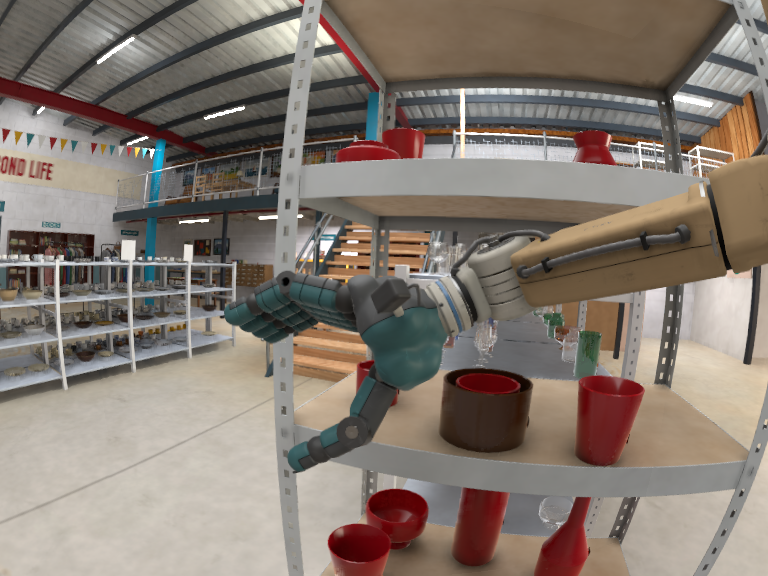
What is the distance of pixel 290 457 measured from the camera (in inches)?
13.18

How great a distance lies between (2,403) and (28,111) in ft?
28.51

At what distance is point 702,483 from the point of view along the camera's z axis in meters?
0.34

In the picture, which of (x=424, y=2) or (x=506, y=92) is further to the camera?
(x=506, y=92)

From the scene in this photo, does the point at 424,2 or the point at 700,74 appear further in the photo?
the point at 700,74

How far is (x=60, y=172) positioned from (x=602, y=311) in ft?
42.71

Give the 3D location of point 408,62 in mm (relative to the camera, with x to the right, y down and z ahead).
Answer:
(62, -567, 807)

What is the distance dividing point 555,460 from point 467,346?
144.9cm

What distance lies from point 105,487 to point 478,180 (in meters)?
2.30

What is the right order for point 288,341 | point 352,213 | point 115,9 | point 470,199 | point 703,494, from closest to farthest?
point 288,341 → point 470,199 → point 352,213 → point 703,494 → point 115,9

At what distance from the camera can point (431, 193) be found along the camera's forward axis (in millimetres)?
463

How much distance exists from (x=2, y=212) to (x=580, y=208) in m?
10.83

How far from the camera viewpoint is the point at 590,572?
0.65 metres

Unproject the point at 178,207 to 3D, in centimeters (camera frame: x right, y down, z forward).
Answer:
(-491.9, -192.7, 773.8)

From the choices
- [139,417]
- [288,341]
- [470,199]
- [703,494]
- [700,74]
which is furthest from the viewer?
[700,74]

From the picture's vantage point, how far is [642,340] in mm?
6589

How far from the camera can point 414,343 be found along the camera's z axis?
0.33m

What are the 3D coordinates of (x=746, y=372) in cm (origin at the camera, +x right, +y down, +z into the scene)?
(565.8, 131.9, 364.7)

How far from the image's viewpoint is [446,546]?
2.727 feet

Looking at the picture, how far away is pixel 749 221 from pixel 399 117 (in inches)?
316.15

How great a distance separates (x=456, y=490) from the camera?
65.92 inches

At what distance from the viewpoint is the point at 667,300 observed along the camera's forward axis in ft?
2.38

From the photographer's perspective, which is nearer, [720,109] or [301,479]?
[301,479]
